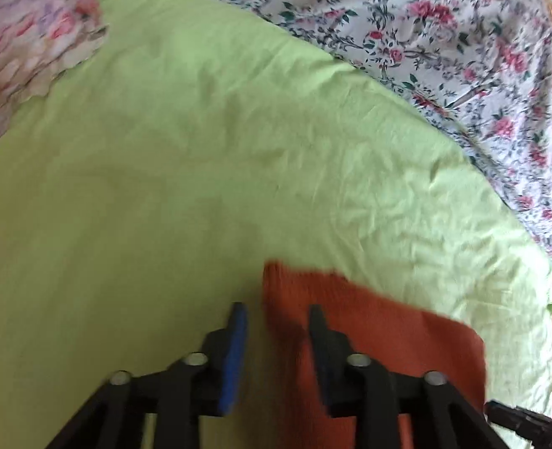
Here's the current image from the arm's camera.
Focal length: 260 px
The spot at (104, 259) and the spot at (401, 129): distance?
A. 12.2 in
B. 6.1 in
A.
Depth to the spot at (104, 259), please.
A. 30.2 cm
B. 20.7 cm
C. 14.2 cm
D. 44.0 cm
C.
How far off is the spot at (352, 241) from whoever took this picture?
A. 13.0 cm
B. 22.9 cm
B.
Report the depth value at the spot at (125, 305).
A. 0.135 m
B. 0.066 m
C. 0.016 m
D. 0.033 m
A.
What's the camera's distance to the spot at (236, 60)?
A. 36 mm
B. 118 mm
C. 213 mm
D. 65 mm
C.
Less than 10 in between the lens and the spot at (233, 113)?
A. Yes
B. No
A.
